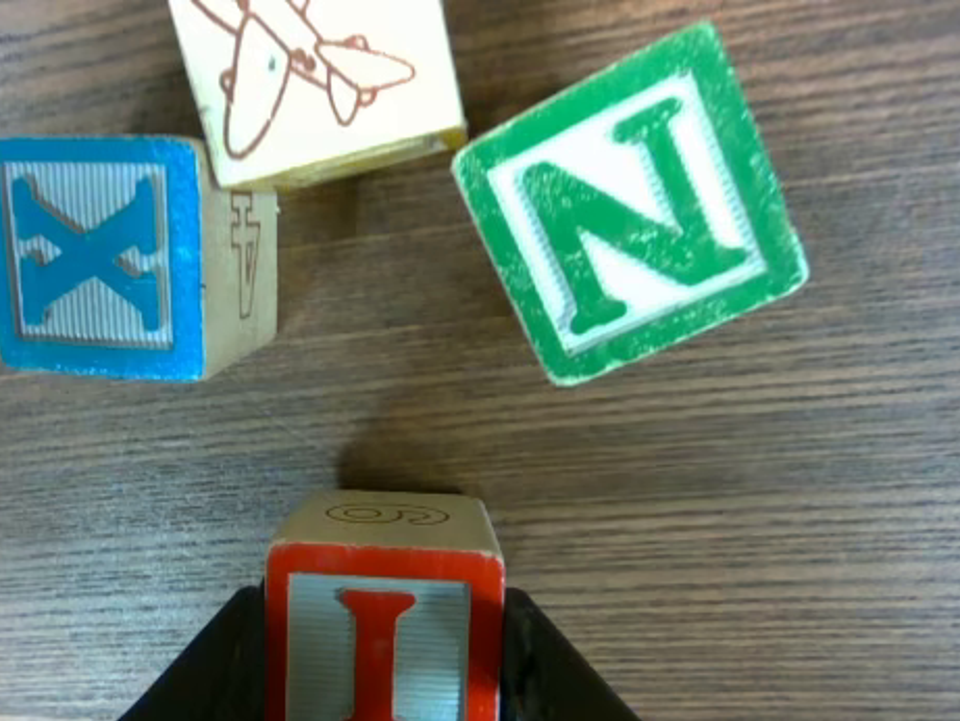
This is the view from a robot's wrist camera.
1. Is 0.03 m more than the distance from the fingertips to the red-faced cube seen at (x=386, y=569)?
Yes
